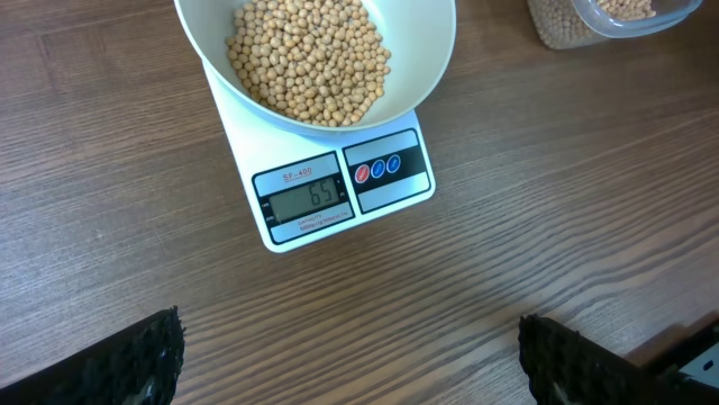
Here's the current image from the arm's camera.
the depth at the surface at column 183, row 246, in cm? 27.0 centimeters
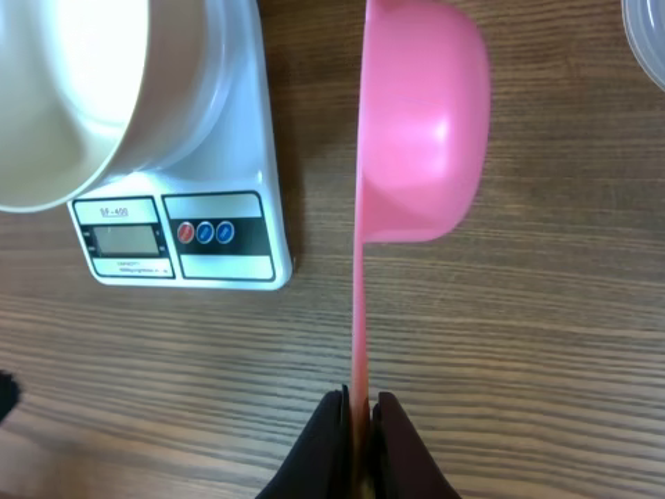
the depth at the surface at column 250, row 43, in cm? 23.3 centimeters
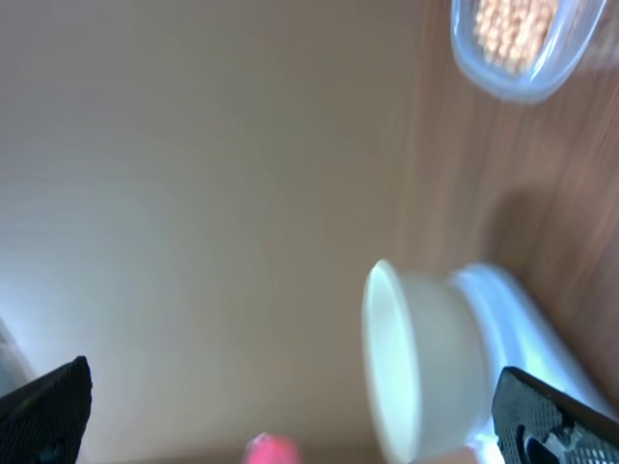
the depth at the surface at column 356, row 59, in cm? 54.3 centimeters
